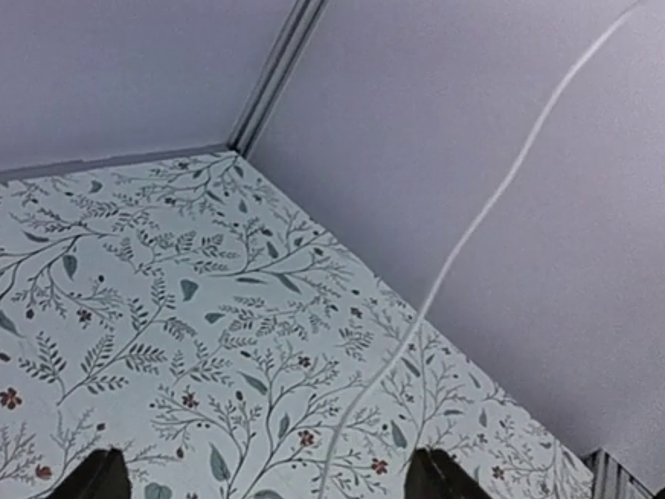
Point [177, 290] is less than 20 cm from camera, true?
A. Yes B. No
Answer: B. No
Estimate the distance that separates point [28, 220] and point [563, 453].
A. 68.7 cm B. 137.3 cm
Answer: A. 68.7 cm
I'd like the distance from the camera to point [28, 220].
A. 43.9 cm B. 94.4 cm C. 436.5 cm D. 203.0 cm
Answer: A. 43.9 cm
